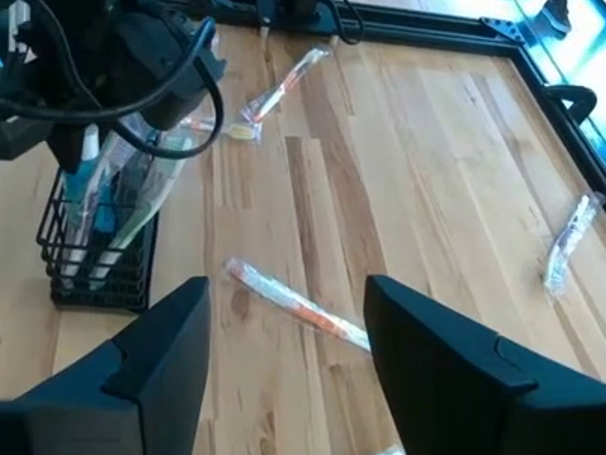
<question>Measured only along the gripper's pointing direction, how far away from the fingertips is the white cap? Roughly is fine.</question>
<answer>The remaining forward travel before the fingers are even with the white cap is 231 mm.</answer>
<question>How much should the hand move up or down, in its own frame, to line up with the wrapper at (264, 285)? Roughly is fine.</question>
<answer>The gripper's vertical error to the wrapper at (264, 285), expressed in its own frame, is 172 mm down.</answer>
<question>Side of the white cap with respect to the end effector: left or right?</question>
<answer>Relative to the gripper, the white cap is on the left.</answer>
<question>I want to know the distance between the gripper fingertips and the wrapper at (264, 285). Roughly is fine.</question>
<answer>The gap between the jaw tips and the wrapper at (264, 285) is about 351 mm.</answer>
